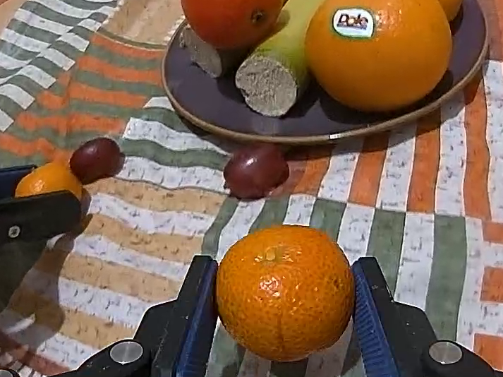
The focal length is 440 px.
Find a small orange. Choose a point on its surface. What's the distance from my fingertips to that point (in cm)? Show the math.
Where the fingertips would meet: pixel (284, 285), depth ≈ 12.9 cm
Small orange: pixel (283, 282), depth ≈ 9.9 cm
Ahead = object depth - fingertip depth = 9.9 - 12.9 = -3.0 cm
Right of the fingertips ≈ 0.0 cm
Down from the fingertips ≈ -0.9 cm
Total distance = √(ahead² + right² + down²) = √((-3.0)² + 0.0² + (-0.9)²) = 3.1 cm
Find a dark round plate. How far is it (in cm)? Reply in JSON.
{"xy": [209, 103], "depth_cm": 23.0}
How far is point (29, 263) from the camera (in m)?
0.18
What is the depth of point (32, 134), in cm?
25.7
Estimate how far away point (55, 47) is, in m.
0.32
